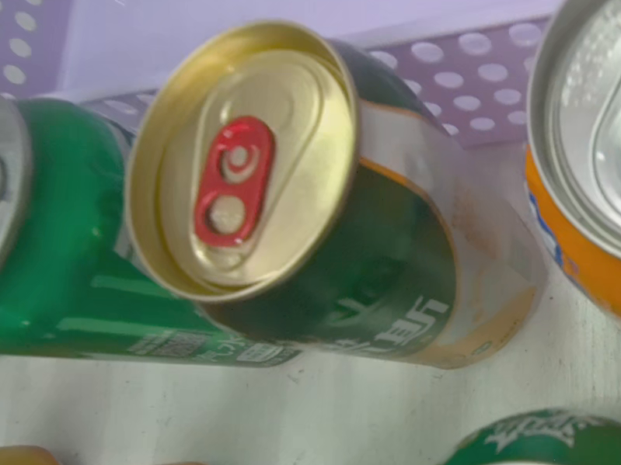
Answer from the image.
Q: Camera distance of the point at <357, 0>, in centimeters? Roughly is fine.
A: 26 centimeters
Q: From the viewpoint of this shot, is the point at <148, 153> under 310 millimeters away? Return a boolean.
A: True
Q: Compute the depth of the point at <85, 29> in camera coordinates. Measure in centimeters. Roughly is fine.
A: 37 centimeters
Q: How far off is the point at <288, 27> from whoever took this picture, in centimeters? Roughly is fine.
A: 11 centimeters
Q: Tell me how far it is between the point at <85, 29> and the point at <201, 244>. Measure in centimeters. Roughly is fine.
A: 29 centimeters
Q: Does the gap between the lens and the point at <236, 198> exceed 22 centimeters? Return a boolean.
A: False
